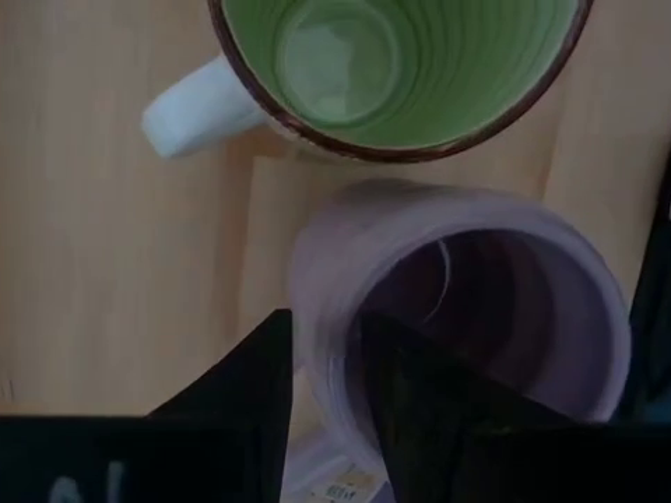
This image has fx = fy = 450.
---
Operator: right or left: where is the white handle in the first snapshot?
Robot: Left.
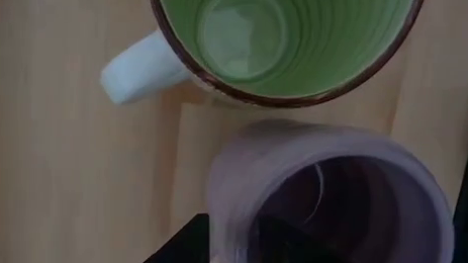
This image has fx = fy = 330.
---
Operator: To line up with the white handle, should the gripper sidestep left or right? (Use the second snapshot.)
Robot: Left.
